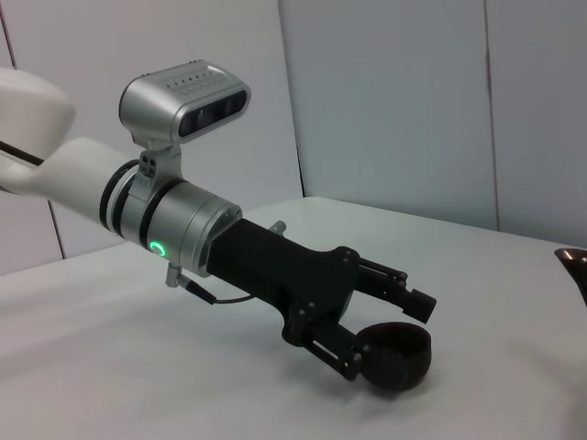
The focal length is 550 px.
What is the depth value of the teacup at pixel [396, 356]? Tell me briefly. Depth: 337 mm.
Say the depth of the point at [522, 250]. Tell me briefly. It's 575 mm away.
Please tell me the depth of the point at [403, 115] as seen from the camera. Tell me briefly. Estimated at 748 mm.
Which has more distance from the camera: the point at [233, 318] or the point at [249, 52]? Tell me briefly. The point at [249, 52].
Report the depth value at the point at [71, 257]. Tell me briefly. Estimated at 790 mm.
